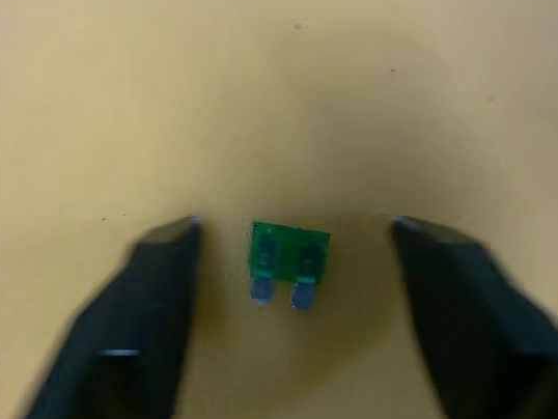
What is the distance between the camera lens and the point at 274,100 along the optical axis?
0.12 metres

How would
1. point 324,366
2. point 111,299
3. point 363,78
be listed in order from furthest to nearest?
point 363,78 → point 324,366 → point 111,299

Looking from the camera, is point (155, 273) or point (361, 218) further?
point (361, 218)

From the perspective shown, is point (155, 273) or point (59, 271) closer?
point (155, 273)

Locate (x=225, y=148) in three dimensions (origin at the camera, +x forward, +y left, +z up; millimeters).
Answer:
(110, 15, 17)

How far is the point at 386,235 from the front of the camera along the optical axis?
10.6 centimetres

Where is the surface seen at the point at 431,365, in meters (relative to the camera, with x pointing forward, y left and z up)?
(0.080, -0.029, -0.030)

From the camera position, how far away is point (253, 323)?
9.6cm

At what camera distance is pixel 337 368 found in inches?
3.67

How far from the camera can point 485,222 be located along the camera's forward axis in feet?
0.36

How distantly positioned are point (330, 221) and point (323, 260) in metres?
0.01

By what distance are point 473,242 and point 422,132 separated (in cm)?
5.1

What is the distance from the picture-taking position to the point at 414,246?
0.09 meters

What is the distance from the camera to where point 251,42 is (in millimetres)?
119

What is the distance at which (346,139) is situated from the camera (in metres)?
0.12

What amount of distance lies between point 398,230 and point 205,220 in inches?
1.85

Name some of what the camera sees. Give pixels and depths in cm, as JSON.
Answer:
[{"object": "green fuse", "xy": [286, 259], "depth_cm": 9.6}]
